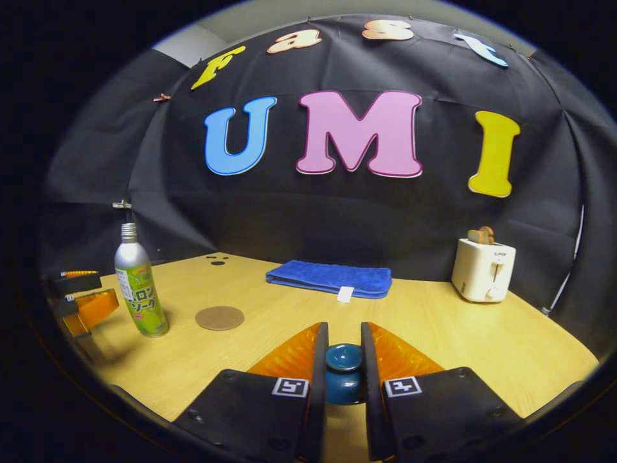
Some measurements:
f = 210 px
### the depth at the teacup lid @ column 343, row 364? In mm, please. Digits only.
89

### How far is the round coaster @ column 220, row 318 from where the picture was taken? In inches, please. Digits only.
14.0

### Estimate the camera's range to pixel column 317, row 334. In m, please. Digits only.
0.122

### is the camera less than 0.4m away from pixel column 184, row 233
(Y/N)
N

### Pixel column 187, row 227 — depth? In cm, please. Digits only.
89.2

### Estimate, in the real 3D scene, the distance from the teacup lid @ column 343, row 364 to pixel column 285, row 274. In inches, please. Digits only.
21.4

